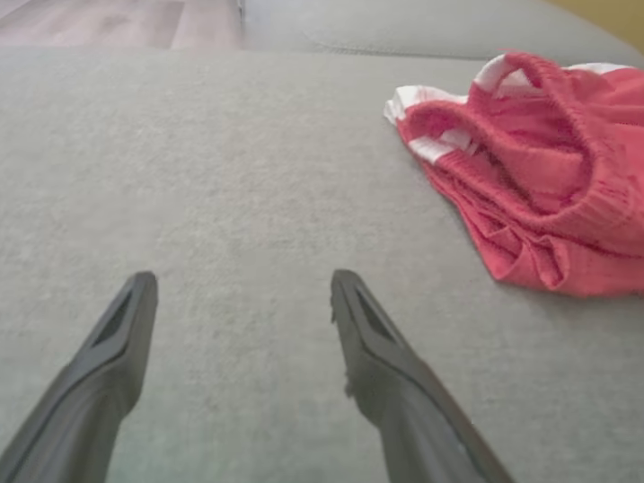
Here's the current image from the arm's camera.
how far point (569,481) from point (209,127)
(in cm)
22.3 cm

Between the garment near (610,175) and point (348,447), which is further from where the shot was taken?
the garment near (610,175)

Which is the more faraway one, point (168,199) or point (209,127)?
point (209,127)

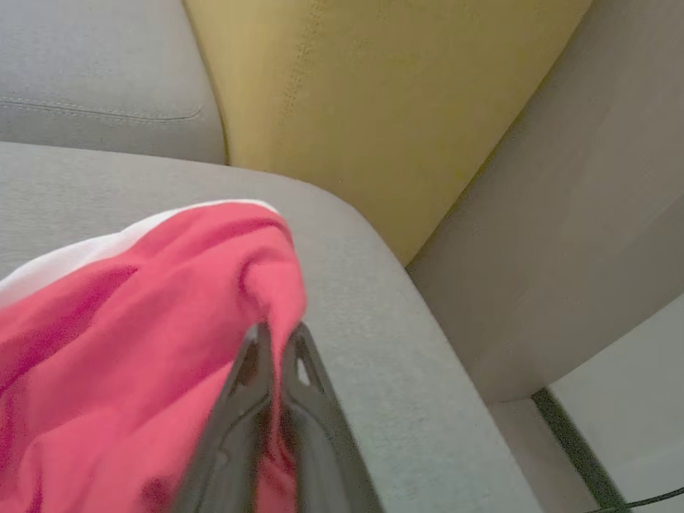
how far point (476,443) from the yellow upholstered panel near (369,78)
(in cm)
32.9 cm

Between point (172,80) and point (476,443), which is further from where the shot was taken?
point (172,80)

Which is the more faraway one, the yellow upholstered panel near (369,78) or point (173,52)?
point (173,52)

